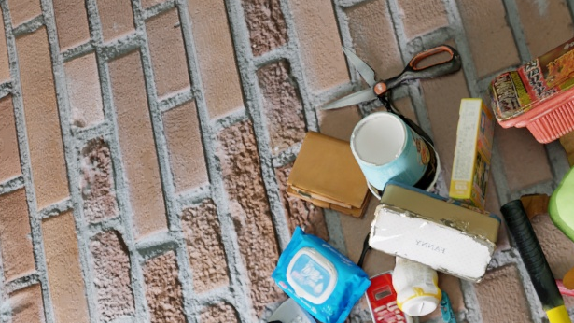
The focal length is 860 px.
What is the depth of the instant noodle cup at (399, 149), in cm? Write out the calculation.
Opposite edges: (352, 154), (436, 154)
Actual size across the line of sight: about 11.6 cm
Apparent size = 436 - 352 = 84 px
Distance = focal length * actual size / apparent size = 860 * 11.6 / 84 = 118.8 cm
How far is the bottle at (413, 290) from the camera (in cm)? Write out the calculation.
Opposite edges: (415, 261), (415, 316)
Actual size across the line of sight: about 7.7 cm
Apparent size = 316 - 261 = 55 px
Distance = focal length * actual size / apparent size = 860 * 7.7 / 55 = 120.4 cm
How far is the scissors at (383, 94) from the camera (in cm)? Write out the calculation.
Opposite edges: (321, 106), (433, 142)
Actual size across the line of sight: about 17.5 cm
Apparent size = sqrt((433 - 321)^2 + (142 - 106)^2) = 118 px
Distance = focal length * actual size / apparent size = 860 * 17.5 / 118 = 127.5 cm
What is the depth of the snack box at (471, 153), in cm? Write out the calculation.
Opposite edges: (480, 98), (466, 203)
Actual size across the line of sight: about 14.7 cm
Apparent size = sqrt((480 - 466)^2 + (203 - 98)^2) = 106 px
Distance = focal length * actual size / apparent size = 860 * 14.7 / 106 = 119.3 cm
